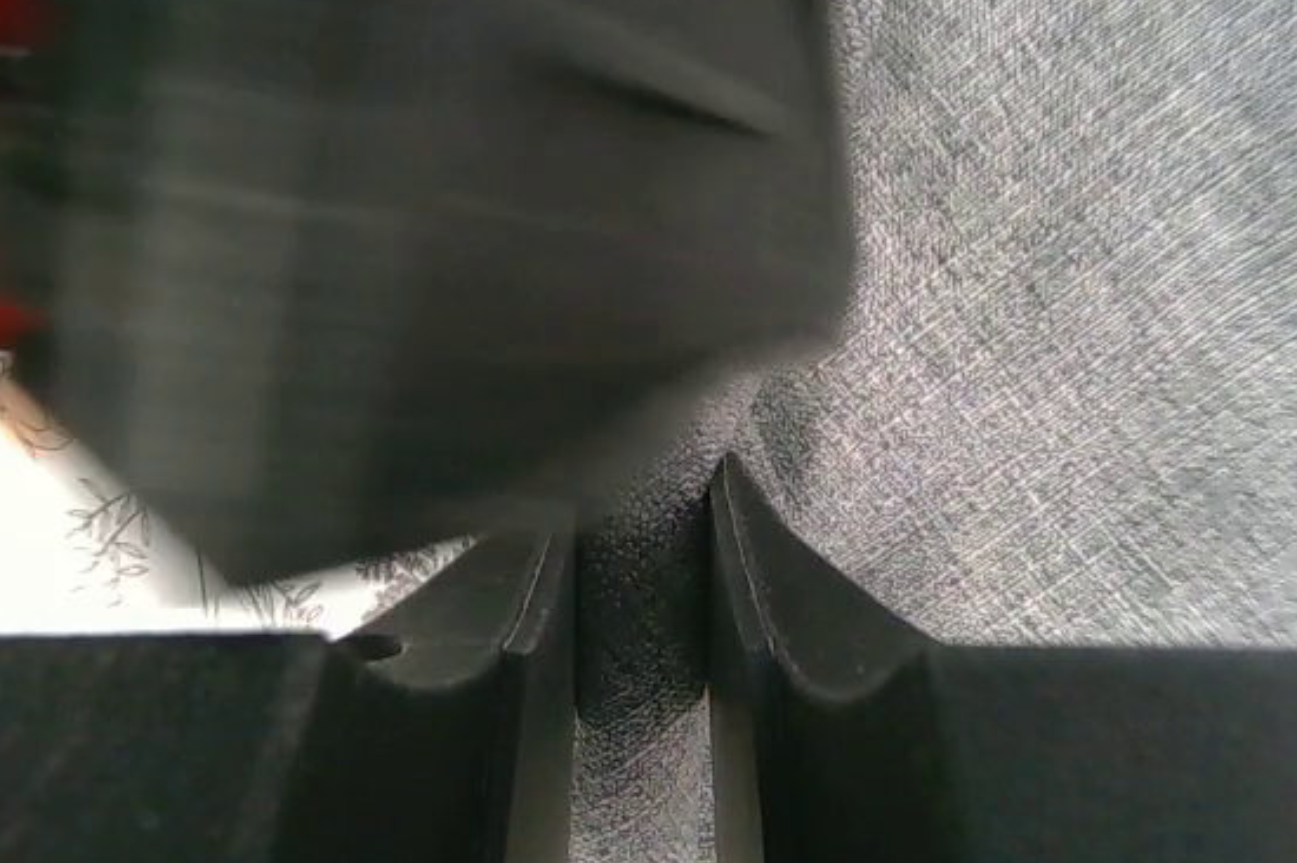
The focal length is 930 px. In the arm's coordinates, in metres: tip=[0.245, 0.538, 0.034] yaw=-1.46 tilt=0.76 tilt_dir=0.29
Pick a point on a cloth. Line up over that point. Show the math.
Cloth: at (1107, 413)
Spot straight below the gripper: (650, 473)
Error right in the image ~ 0.072 m
Error up in the image ~ 0.010 m
Image right, in the arm's axes = (cos(yaw), sin(yaw)) = (cos(-1.46), sin(-1.46)) = (0.111, -0.994)
Image up, in the arm's axes = (-sin(yaw), cos(yaw)) = (0.994, 0.111)
Move = error right * image right + error up * image up = 0.072 * (0.111, -0.994) + 0.010 * (0.994, 0.111) = (0.018, -0.070) m
Target = tip + move = (0.245, 0.538) + (0.018, -0.070) = (0.263, 0.468) m
Length of the move = sqrt(0.018**2 + (-0.070)**2) = 0.072 m
Lined up to begin with (within 0.02 m)? 0.072 >= 0.02, so no
